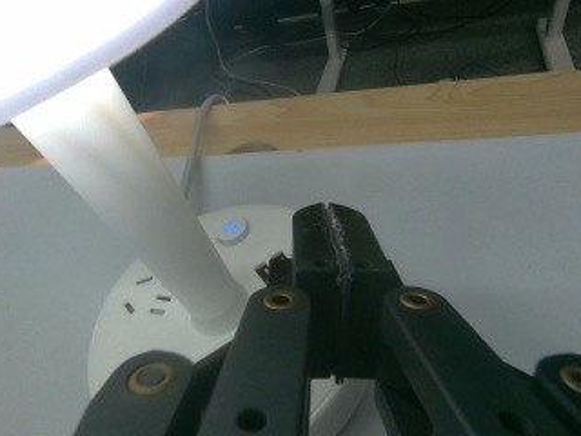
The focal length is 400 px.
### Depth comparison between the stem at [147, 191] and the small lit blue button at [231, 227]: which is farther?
small lit blue button

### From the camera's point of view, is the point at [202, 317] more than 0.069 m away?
yep

